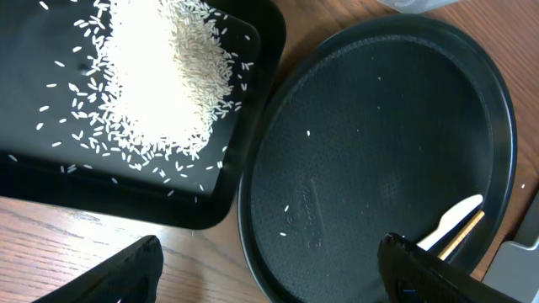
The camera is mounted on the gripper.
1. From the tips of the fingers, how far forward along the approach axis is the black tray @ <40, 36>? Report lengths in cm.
14.2 centimetres
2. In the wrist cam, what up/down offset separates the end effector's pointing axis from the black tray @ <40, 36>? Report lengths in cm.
up: 6.1 centimetres
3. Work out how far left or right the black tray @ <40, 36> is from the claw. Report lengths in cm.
left: 16.8 centimetres
